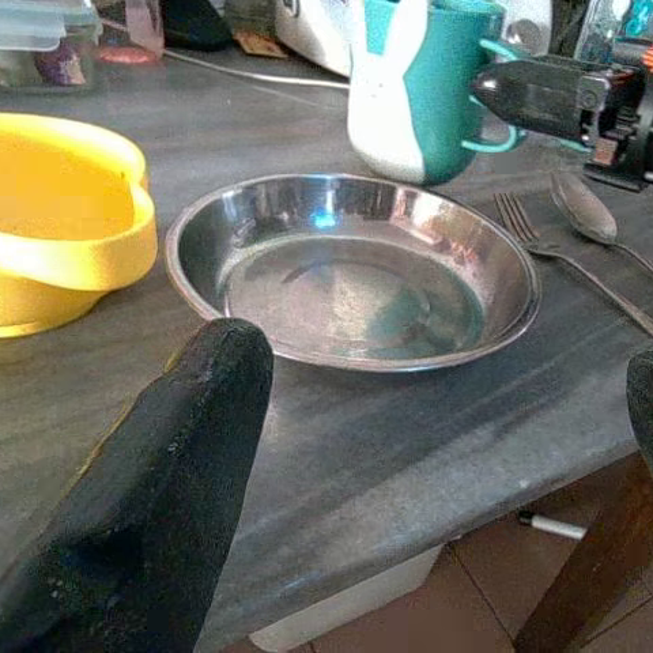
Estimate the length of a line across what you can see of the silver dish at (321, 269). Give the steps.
Actual span ≈ 15.9 cm
Endpoints: (166, 254), (537, 291)
Span in pixels = √((537 − 166)² + (291 − 254)²) = 373 px
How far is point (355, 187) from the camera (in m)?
0.298
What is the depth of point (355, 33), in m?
0.288
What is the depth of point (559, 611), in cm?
72.8
